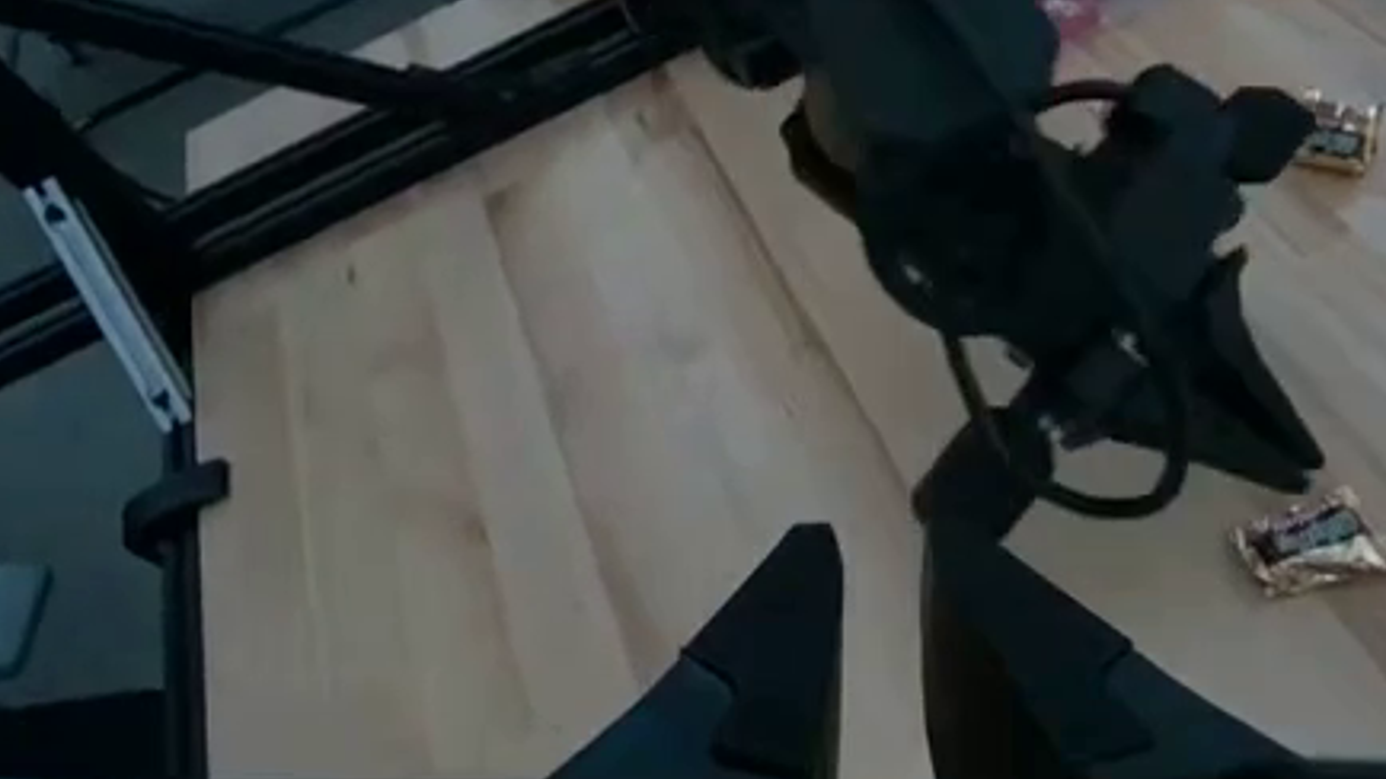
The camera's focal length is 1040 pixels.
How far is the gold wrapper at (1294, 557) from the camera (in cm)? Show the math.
True size ≈ 4.9 cm
Opposite edges: (1252, 574), (1371, 529)
Size in pixels = √((1371 - 1252)² + (574 - 529)²) = 127 px
Distance from the camera = focal length × true size / size in pixels = 1040 × 4.9 / 127 = 40.1 cm
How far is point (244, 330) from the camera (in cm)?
62.5
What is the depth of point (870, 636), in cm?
41.3
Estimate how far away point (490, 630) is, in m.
0.46
